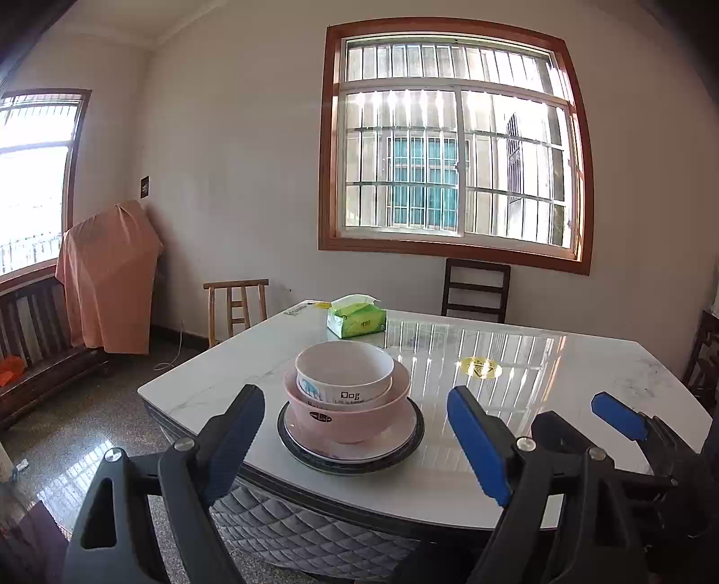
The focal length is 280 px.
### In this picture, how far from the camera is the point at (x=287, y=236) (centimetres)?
Estimated at 154.3cm.

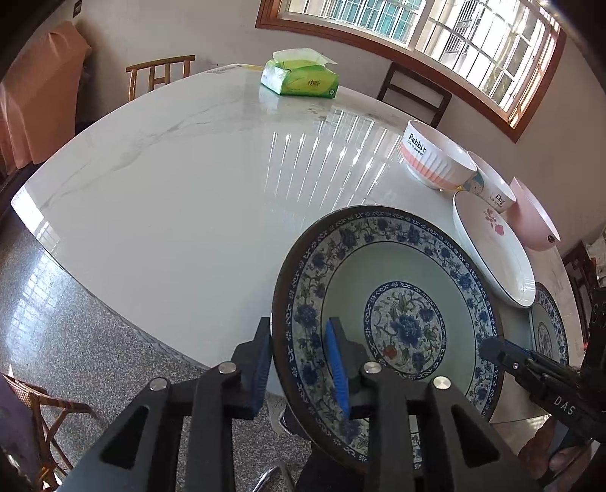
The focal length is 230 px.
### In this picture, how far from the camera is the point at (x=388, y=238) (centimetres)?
Estimated at 17.6cm.

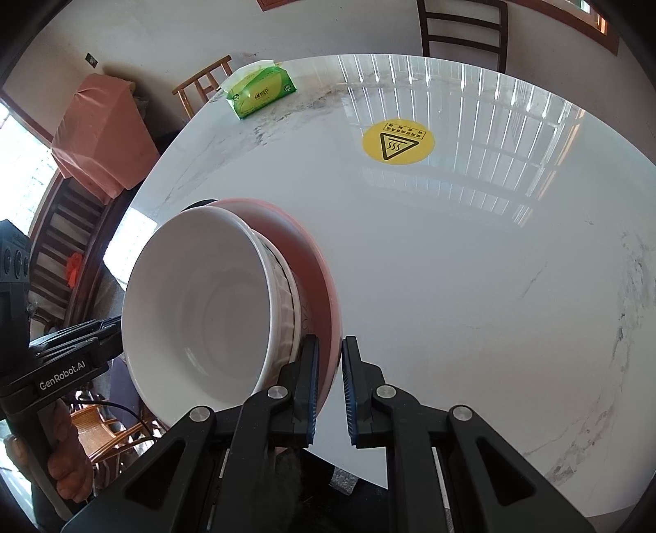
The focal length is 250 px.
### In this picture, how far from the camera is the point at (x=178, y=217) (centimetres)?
Estimated at 12.2cm.

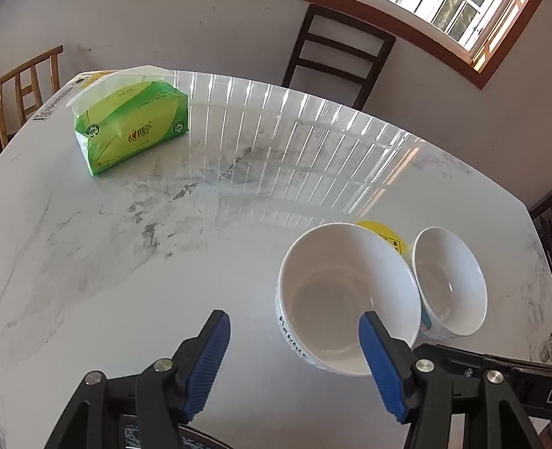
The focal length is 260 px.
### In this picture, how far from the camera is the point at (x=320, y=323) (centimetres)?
Estimated at 19.8cm.

